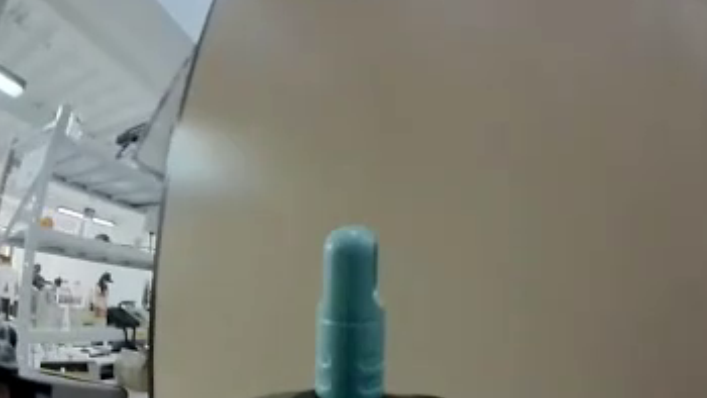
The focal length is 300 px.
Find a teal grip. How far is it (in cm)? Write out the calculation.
Position in the image: (350, 316)
Endpoints: (316, 374), (382, 374)
Apparent size = 382 - 316 = 66 px
Real size ≈ 2.2 cm
Distance from the camera = focal length × real size / apparent size = 300 × 2.2 / 66 = 10.0 cm
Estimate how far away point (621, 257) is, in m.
0.210
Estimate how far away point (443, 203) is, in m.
0.271
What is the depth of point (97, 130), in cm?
232.1
